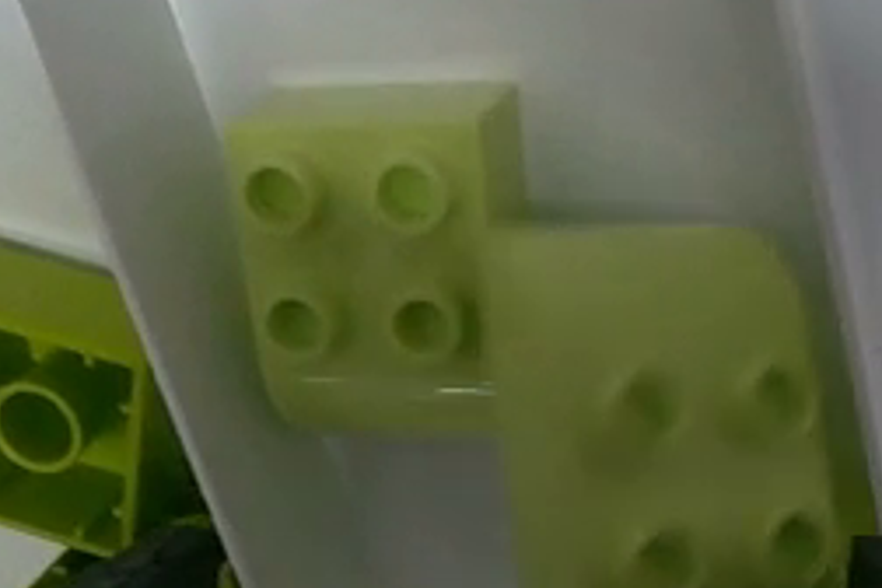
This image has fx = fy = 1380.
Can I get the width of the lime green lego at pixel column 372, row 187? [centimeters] Just about 2.9 centimeters.
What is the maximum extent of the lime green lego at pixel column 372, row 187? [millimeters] Estimated 42 millimeters.
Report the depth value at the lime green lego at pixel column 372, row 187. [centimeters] The camera is 15.6 centimeters from the lime green lego at pixel column 372, row 187.
